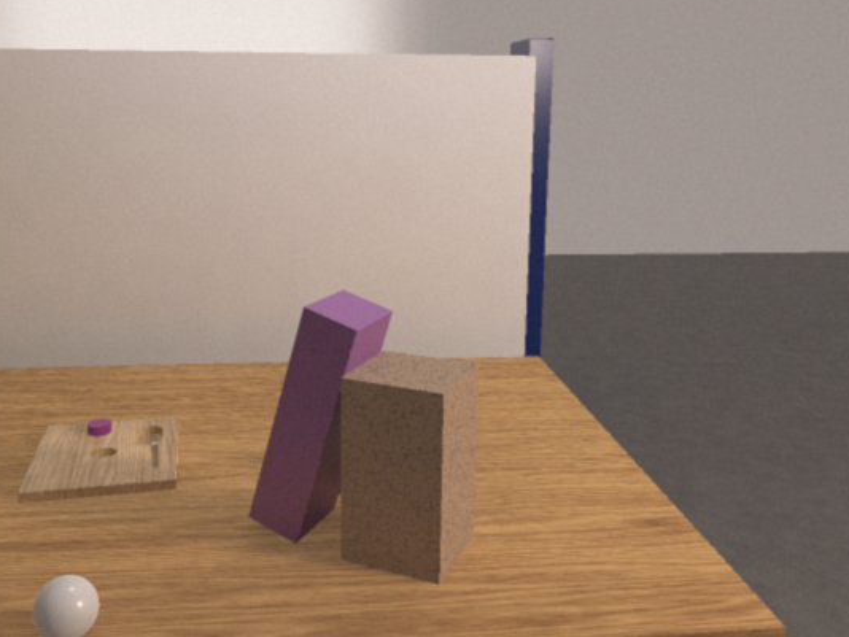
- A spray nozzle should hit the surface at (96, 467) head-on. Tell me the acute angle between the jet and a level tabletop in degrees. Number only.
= 90
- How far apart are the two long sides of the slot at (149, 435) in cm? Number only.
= 3
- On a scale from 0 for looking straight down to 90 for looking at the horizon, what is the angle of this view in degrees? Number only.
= 75
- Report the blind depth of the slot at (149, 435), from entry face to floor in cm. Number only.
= 1
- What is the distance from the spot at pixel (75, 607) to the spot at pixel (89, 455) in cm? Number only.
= 31
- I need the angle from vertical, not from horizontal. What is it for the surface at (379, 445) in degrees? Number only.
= 0
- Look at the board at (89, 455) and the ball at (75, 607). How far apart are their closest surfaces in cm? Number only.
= 19
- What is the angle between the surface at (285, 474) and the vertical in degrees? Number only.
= 0
